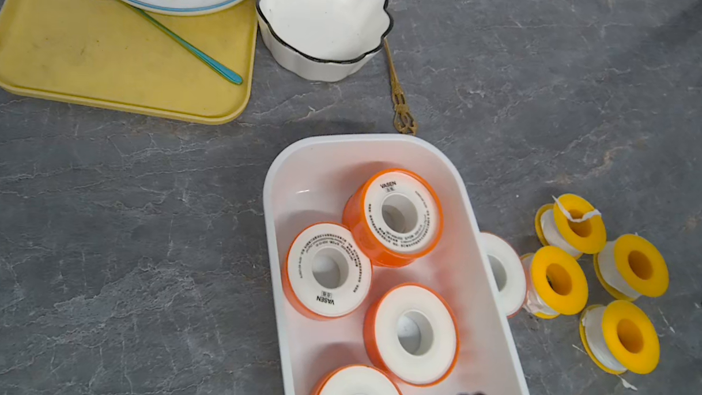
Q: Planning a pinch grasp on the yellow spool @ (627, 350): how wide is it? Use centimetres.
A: About 6.4 cm.
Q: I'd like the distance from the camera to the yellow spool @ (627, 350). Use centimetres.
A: About 35.0 cm.
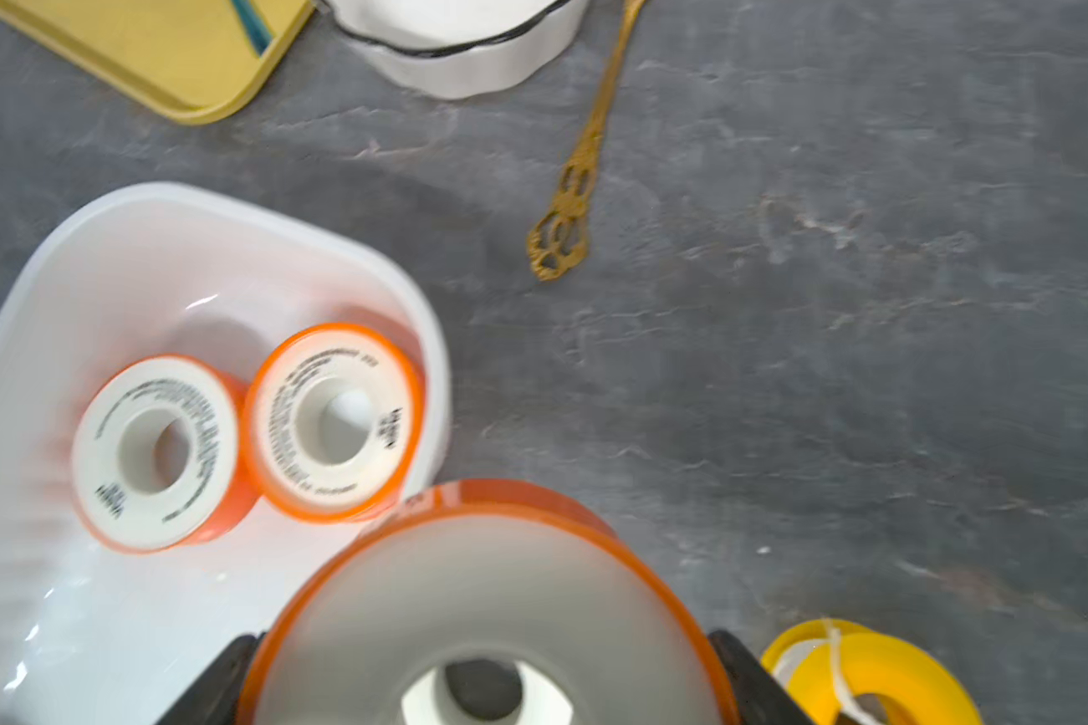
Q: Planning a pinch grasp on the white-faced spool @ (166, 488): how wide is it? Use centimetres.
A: About 6.8 cm.
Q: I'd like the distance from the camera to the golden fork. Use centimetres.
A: About 24.1 cm.
